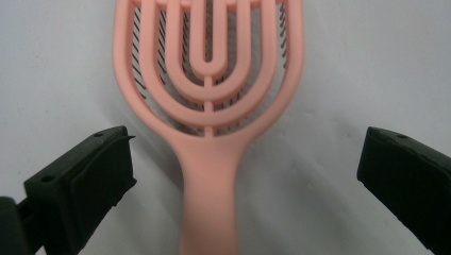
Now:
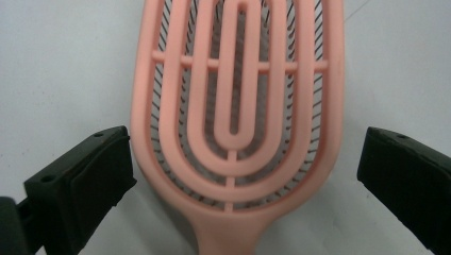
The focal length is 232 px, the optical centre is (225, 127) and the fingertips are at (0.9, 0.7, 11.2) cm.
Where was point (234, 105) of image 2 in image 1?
[208, 39]
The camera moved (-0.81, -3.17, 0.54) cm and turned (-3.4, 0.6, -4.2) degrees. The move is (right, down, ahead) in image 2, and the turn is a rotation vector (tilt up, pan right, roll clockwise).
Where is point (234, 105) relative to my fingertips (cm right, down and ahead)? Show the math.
Match in image 1: (208, 39)
Lens distortion: small
With the camera's turn undone = (208, 39) rotated by (3.4, -0.6, 4.2) degrees = (212, 22)
Disparity in y = 22 - 105 = -83 px
Pixels from centre = 22 - 127 = -105 px
Depth = (focal length * move down - pixels from centre * move ahead) / disparity = (232 * (-3.17) - (-105) * 0.54) / (-83) = (-735.44 - (-56.7)) / (-83) = -678.74 / (-83) = 8.2 cm
Right of the camera = (x - centre x) * depth / focal length = (234 - 225) * 8.2 / 232 = 0.3 cm
Down from the camera = (y - centre y) * depth / focal length = (105 - 127) * 8.2 / 232 = -0.8 cm
Offset = (right, down, depth) - fingertips = (0.3, -0.8, 8.2) - (0.9, 0.7, 11.2) = (-0.6, -1.5, -3.0) cm
Would closing now pinch that exact spot? no
